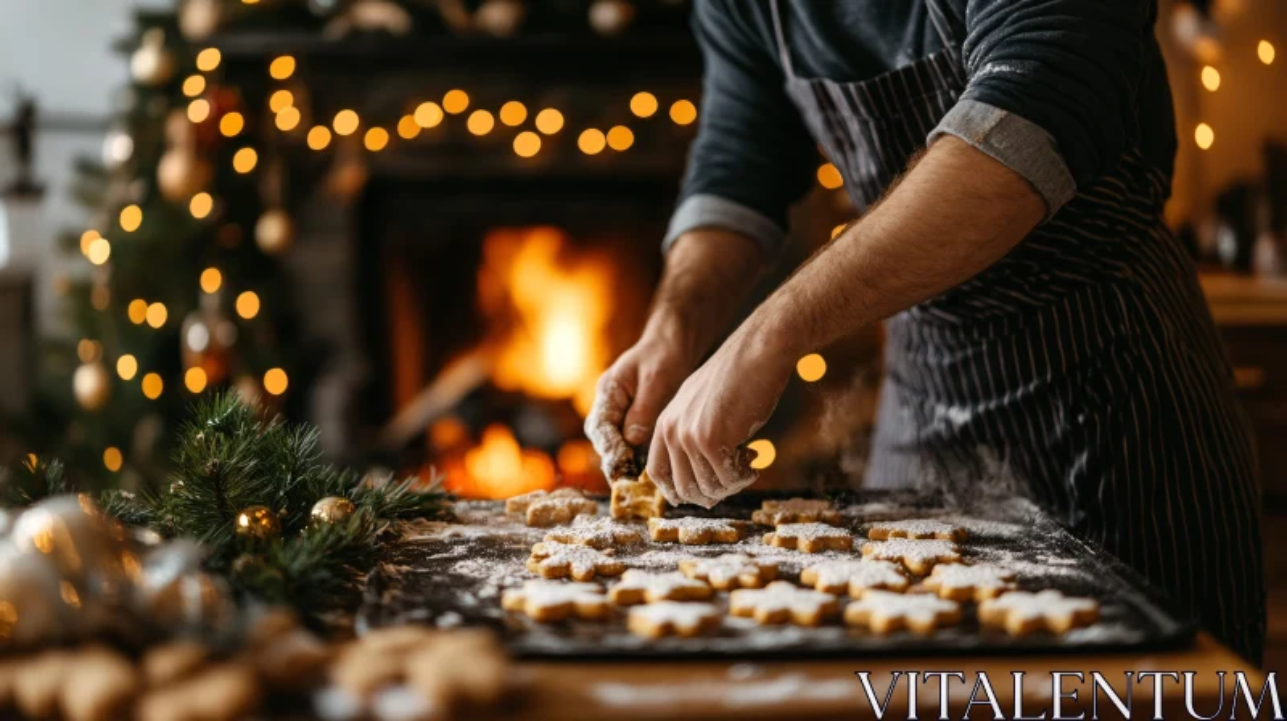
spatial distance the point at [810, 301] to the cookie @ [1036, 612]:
0.274m
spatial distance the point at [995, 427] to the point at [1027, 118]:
0.370m
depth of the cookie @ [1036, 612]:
0.981m
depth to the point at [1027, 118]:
1.106m
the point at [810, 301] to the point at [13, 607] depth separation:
0.221m
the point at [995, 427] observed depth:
1.408m
